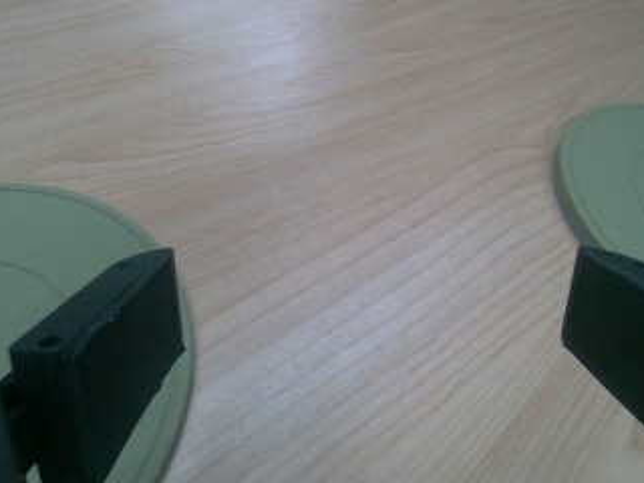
- 3D distance between the point at (574, 65) and the point at (155, 200): 294mm
- the point at (310, 445) to the point at (375, 325) dist: 52mm
- lens-to-point at (347, 441) distance: 150mm
- farther from lens, the point at (375, 325) or the point at (574, 65): the point at (574, 65)
- the point at (310, 445) z-depth: 147mm
